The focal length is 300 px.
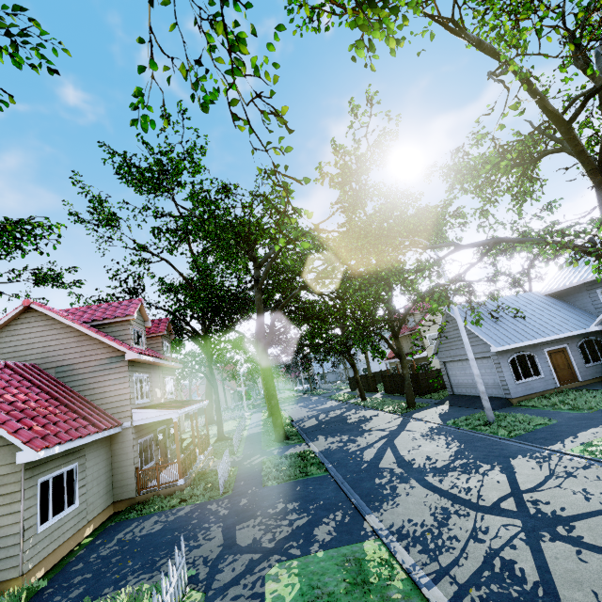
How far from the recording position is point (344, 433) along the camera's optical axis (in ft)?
63.4

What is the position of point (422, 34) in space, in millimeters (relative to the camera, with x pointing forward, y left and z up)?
(5305, -2147, 4700)

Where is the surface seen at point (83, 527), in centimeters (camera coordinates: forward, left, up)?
(1041, 753, -783)

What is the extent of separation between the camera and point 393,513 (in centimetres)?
830

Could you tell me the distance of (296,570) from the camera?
654 cm

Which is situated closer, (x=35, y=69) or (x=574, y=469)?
(x=35, y=69)

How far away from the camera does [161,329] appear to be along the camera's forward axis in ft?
64.3

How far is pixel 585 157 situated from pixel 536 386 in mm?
14139

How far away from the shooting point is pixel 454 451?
12000 mm

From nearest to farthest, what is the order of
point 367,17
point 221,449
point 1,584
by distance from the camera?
point 367,17
point 1,584
point 221,449

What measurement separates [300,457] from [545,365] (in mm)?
15356

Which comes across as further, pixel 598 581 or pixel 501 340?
pixel 501 340

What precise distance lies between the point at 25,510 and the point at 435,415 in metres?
19.3

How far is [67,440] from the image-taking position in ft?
30.9

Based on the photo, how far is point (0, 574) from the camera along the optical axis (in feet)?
25.2

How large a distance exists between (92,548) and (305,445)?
1122 cm

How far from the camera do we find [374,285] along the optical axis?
1018cm

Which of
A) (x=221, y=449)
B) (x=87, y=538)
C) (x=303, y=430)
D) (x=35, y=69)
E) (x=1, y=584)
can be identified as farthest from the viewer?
(x=303, y=430)

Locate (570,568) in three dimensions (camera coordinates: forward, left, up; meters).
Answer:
(5.24, -4.69, -4.66)

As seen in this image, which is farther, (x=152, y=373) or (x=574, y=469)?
(x=152, y=373)

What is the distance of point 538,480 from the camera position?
334 inches

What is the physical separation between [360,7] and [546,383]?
2093 centimetres

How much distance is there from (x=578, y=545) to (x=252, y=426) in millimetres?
27481
